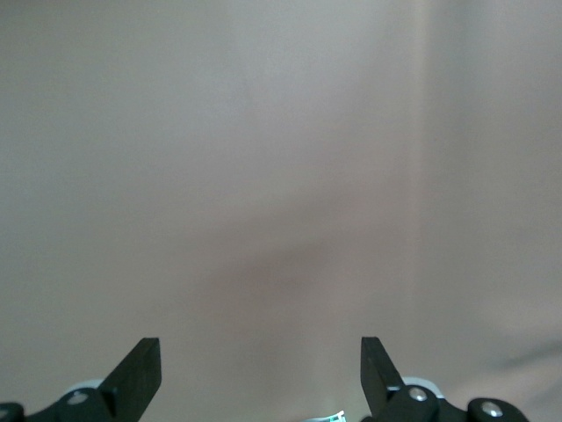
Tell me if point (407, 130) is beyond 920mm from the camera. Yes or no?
No.
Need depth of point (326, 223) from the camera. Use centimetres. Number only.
58.1
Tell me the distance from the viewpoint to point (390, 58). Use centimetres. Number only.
52.6
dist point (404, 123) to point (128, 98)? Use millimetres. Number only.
432
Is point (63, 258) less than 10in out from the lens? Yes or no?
No.
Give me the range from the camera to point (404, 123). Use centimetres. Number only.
54.9
